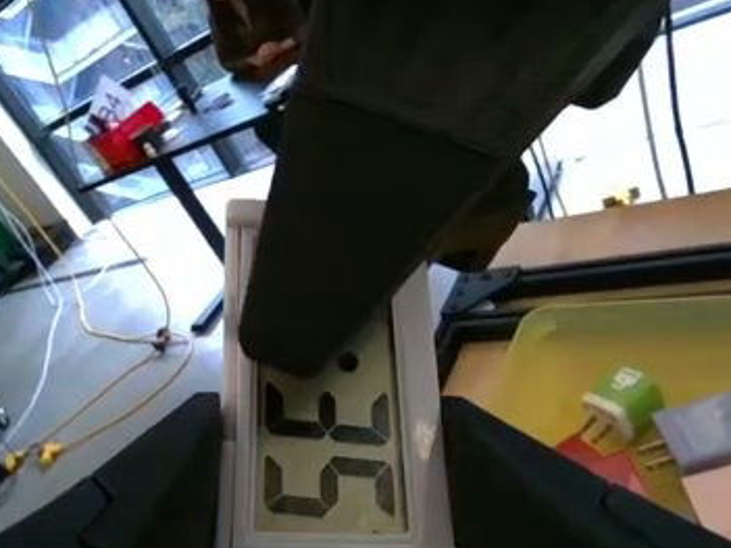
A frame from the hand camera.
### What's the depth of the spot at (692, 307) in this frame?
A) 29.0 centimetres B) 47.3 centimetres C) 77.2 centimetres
B

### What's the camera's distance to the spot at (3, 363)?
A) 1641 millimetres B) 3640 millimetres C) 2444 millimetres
B

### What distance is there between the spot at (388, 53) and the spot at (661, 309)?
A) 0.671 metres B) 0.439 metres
B

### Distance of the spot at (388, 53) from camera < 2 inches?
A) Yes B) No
B

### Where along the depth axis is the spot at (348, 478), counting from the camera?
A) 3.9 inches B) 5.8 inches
A

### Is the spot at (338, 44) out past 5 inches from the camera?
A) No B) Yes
A

